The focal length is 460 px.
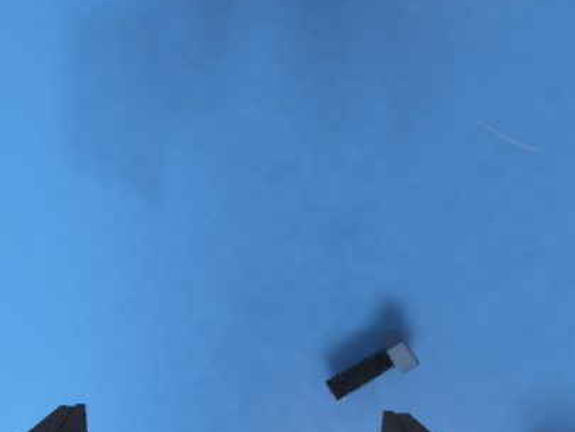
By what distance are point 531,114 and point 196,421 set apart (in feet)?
0.65

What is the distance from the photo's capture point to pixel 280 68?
21.1 centimetres

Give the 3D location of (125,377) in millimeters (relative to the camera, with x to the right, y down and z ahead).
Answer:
(-80, 80, 213)

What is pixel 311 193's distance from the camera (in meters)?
0.21

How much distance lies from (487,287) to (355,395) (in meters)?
0.07

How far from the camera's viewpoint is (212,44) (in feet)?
0.70

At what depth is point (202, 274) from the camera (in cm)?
21.1

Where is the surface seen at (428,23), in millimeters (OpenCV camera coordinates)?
(58, -81, 205)

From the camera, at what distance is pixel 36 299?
219mm

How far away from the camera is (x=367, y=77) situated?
0.21m

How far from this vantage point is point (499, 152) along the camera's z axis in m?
0.20

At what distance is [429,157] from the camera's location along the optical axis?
0.20 metres
